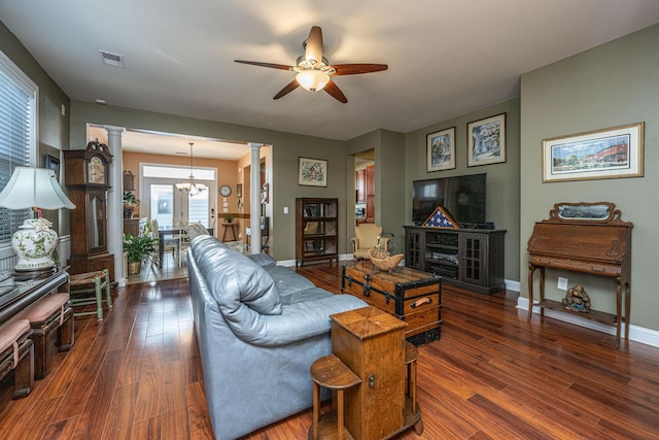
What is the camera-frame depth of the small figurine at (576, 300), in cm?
264.0
